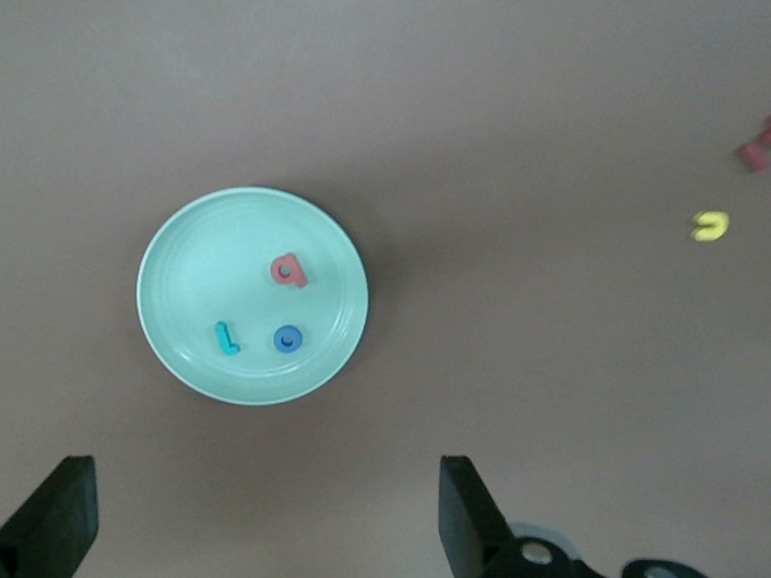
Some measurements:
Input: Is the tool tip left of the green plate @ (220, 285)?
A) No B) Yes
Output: A)
